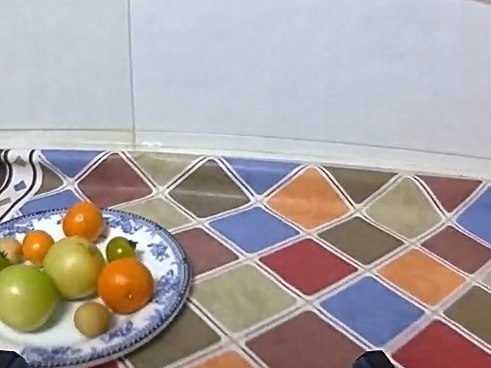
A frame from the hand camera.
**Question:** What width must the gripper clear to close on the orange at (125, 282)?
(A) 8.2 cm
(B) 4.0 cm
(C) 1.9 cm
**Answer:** (B)

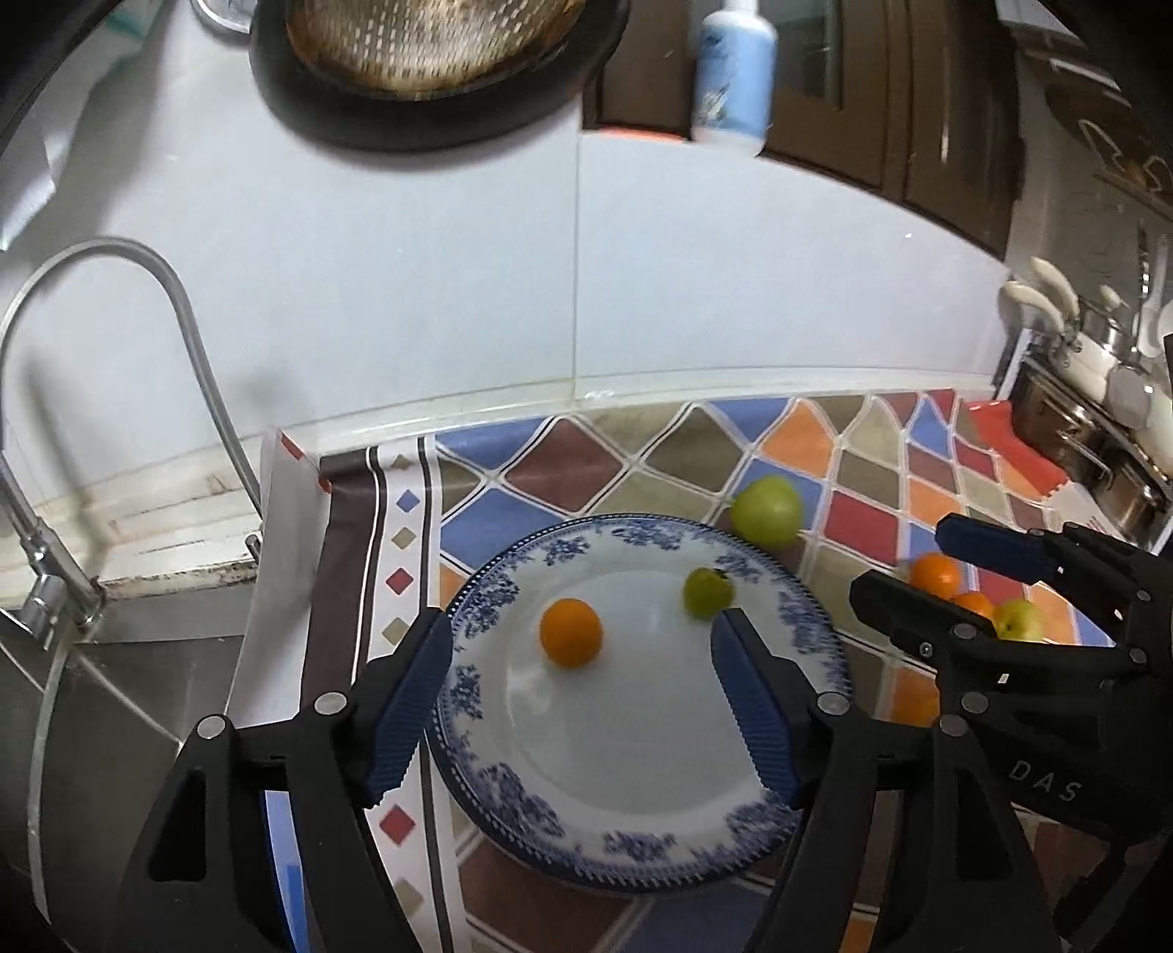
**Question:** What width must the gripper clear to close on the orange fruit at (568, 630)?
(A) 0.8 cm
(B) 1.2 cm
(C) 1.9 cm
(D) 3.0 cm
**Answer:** (D)

